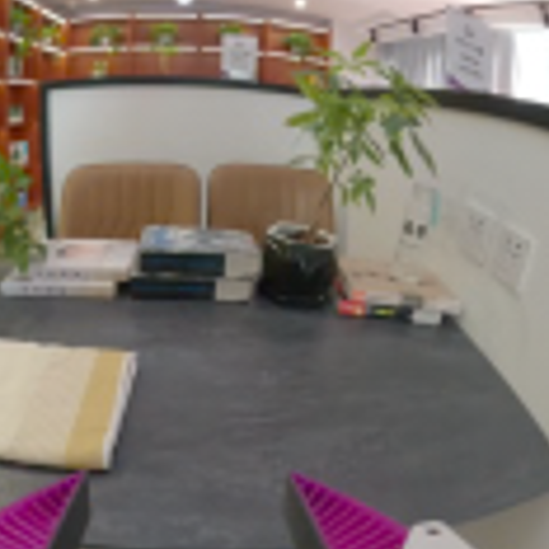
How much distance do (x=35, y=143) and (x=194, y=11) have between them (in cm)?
243.2

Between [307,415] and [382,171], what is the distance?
2.851 ft

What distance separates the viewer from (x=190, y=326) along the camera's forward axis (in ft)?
2.008

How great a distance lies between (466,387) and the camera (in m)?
0.563

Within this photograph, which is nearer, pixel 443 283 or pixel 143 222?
pixel 443 283

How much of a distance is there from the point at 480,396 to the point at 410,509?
10.42 inches

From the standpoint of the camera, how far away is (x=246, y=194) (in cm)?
126.4

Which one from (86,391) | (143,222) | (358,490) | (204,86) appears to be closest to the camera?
(358,490)

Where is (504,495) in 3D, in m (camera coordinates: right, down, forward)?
(0.294, 0.240, 0.373)

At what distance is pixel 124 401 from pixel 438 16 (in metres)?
3.993

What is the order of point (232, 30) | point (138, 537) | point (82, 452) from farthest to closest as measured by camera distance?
1. point (232, 30)
2. point (82, 452)
3. point (138, 537)

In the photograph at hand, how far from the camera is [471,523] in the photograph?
34.4 cm

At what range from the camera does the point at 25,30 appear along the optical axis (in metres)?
2.796

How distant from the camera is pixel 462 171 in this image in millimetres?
739

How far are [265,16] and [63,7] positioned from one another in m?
2.361

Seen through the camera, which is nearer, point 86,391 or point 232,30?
point 86,391

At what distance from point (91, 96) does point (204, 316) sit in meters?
1.319

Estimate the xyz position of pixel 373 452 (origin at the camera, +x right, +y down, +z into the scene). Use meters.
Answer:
(0.119, 0.193, 0.423)

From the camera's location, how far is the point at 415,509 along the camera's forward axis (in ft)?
1.160

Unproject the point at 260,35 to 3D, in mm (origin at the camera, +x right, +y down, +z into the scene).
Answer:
(-2, -2914, 4395)

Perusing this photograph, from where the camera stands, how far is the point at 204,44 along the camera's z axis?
4.346 m

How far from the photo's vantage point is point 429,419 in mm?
486
